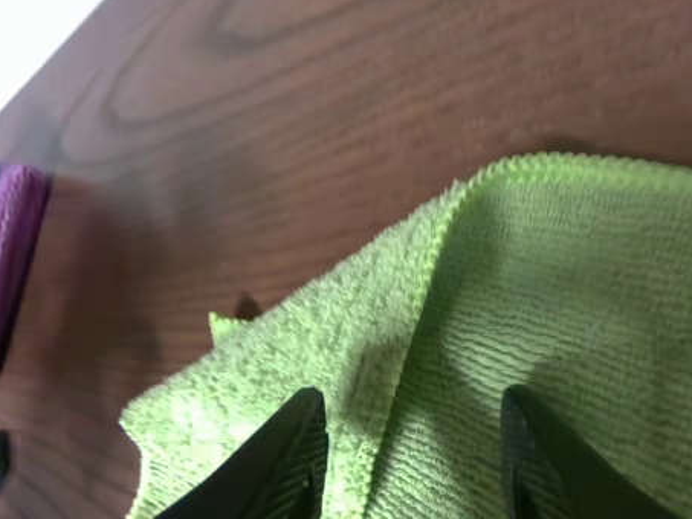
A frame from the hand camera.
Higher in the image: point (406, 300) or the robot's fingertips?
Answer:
point (406, 300)
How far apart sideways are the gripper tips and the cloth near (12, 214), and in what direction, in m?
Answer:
0.253 metres to the left
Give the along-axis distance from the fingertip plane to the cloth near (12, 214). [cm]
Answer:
21.8 centimetres
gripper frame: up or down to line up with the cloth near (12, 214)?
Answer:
down
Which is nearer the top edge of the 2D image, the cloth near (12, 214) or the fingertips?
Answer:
the cloth near (12, 214)
